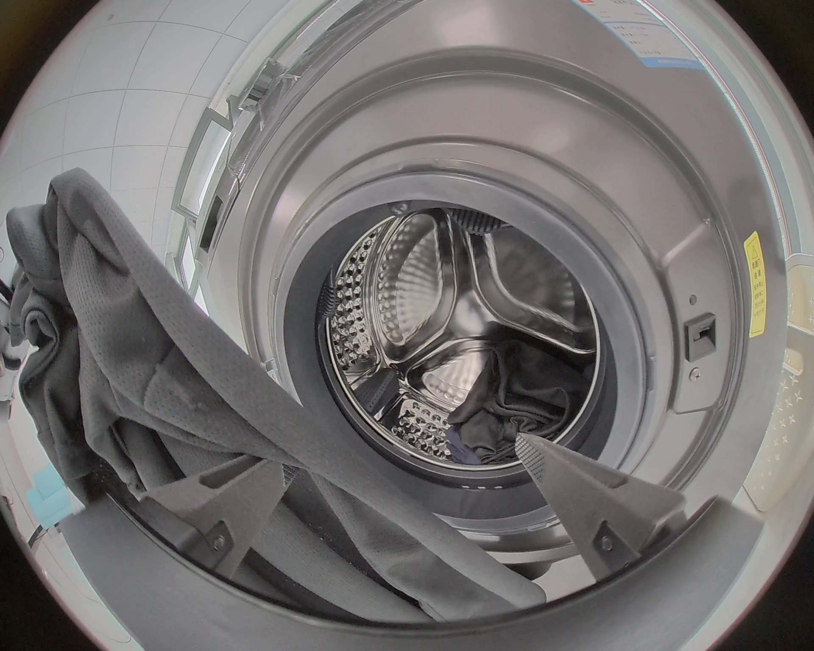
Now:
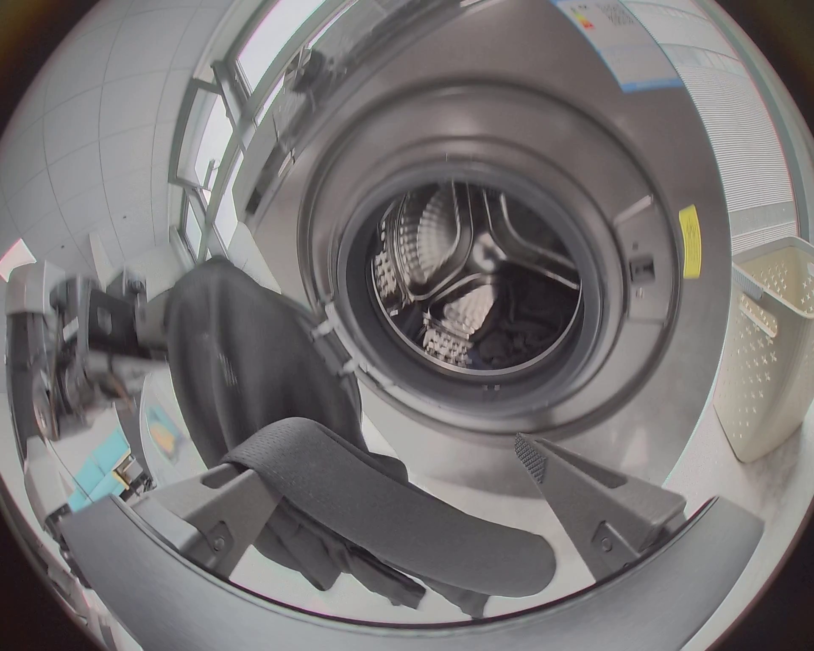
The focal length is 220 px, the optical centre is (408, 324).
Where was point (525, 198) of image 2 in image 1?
[530, 226]
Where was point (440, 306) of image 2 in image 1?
[419, 372]
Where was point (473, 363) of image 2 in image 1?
[451, 453]
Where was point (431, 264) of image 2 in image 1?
[411, 324]
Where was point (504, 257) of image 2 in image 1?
[492, 317]
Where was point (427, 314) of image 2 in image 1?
[404, 382]
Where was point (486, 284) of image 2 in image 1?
[472, 350]
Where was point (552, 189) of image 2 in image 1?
[571, 209]
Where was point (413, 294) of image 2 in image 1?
[389, 357]
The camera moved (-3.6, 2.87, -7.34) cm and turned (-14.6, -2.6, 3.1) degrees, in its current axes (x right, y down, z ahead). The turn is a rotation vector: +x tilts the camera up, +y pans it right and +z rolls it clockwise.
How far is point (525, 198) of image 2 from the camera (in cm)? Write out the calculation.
Match in image 1: (530, 226)
Lens distortion: too large to triangulate
Depth ≈ 14.4 cm
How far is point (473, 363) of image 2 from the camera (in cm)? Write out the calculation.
Match in image 1: (451, 453)
Lens distortion: too large to triangulate
Depth ≈ 40.2 cm
